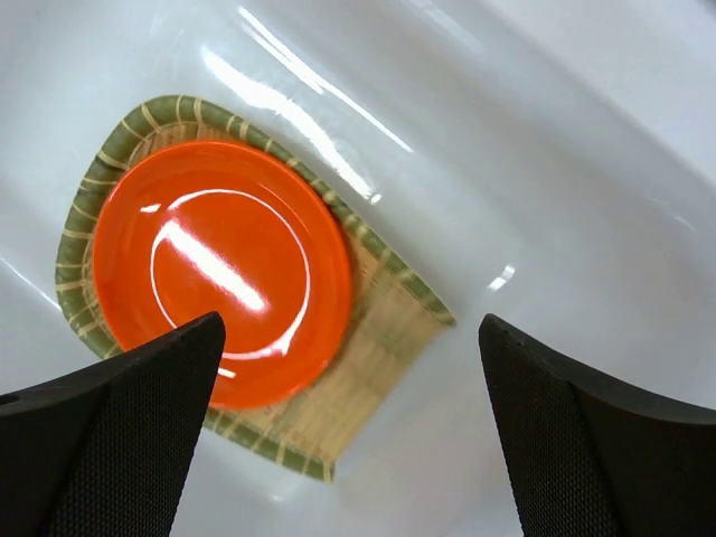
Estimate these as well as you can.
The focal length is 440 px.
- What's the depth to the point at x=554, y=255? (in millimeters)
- 232 mm.
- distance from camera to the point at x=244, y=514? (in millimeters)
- 307 mm.
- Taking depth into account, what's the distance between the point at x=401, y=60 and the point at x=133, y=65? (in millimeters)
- 160 mm.
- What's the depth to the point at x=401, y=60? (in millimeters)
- 232 mm.
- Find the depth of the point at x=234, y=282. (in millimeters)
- 245 mm.
